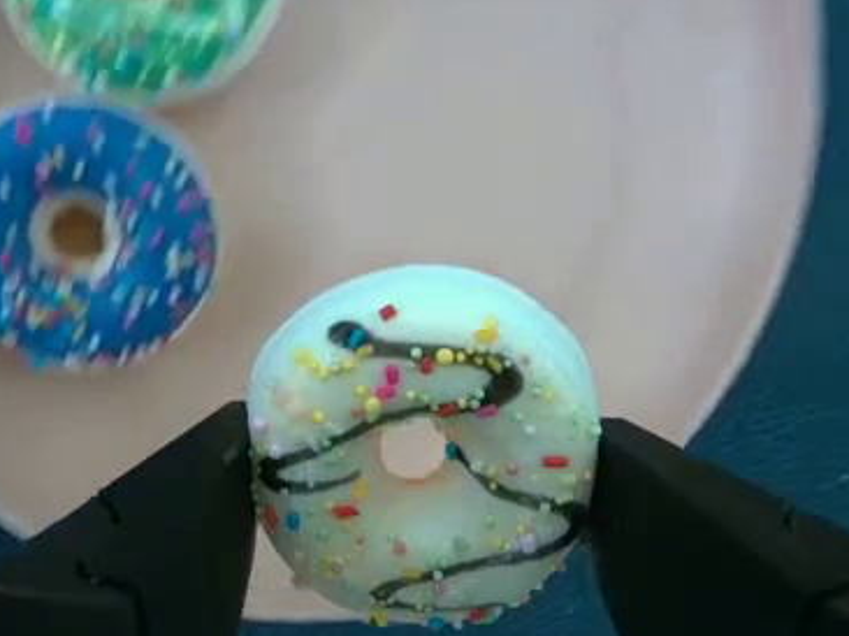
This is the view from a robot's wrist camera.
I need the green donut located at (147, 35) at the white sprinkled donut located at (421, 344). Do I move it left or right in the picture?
right
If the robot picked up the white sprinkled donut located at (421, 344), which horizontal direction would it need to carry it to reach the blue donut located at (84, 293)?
left
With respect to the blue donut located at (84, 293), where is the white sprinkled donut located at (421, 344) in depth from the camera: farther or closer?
closer
